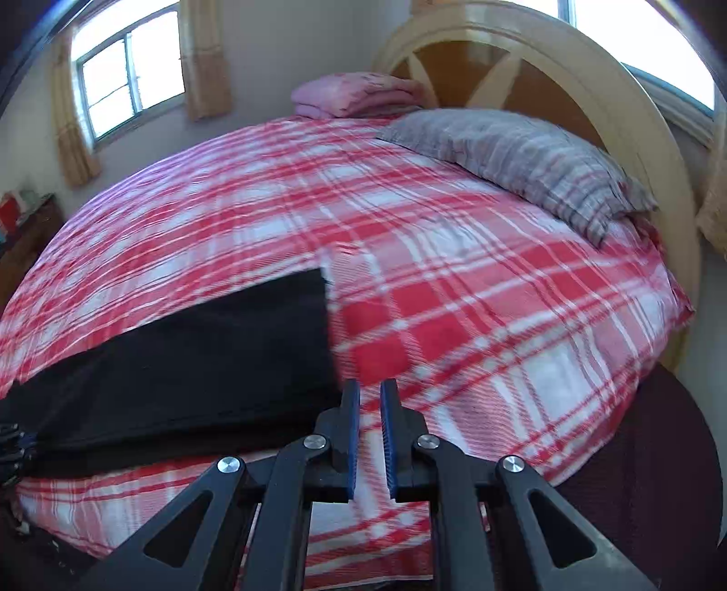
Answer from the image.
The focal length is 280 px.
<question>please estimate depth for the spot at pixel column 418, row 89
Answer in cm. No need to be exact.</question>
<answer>88</answer>
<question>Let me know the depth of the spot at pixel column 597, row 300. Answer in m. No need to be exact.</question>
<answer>0.17</answer>
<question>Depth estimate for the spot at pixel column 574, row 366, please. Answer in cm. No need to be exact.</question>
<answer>14</answer>
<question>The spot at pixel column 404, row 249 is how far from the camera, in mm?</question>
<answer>248</answer>
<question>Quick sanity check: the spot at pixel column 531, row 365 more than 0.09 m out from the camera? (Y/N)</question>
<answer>Y</answer>
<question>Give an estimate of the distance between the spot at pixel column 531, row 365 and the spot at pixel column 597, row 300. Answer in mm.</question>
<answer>101</answer>
